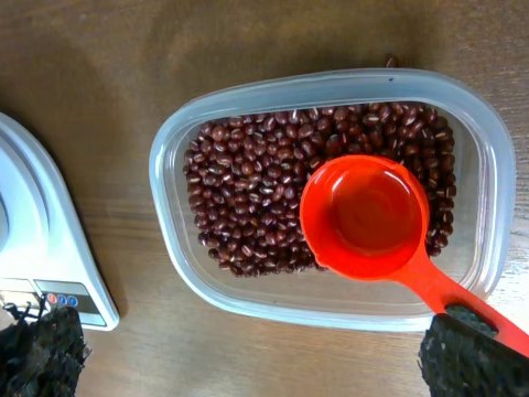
> The scoop and the scale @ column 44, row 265, which one is more close to the robot fingers?
scoop
